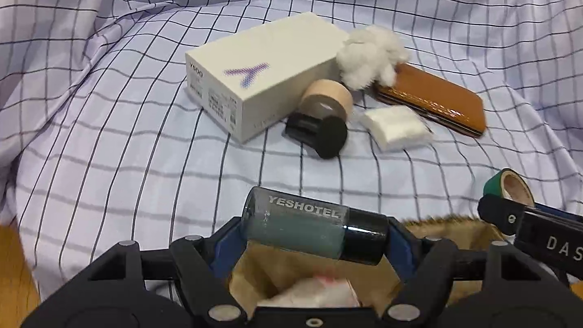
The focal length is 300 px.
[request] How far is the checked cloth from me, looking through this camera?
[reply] Maybe 0.248 m.
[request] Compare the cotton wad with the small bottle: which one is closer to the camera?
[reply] The small bottle is closest.
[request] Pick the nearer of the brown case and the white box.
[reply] That's the white box.
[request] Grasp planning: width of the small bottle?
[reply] 0.025 m
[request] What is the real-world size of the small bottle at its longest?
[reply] I'd guess 0.067 m.
